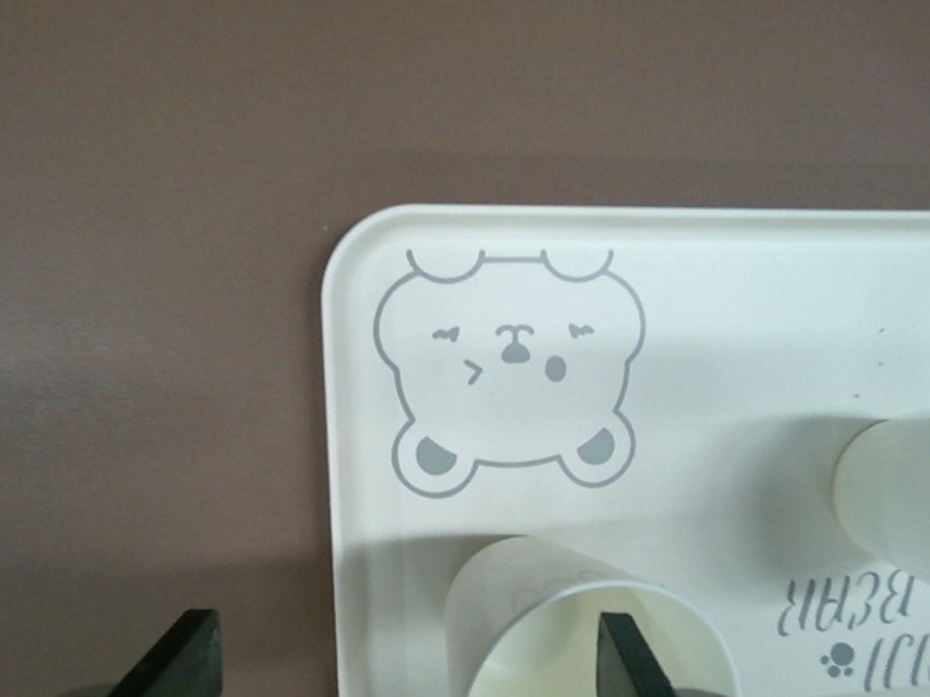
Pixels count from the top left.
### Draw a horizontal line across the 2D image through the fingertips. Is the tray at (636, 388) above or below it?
above

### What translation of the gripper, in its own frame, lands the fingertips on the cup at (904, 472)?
17.5 cm to the right, 3.2 cm up and 6.9 cm forward

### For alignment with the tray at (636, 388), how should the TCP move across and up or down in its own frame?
8.3 cm to the right and 6.1 cm up

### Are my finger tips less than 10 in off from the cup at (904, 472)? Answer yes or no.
yes

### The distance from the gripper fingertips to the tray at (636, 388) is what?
about 13.6 cm

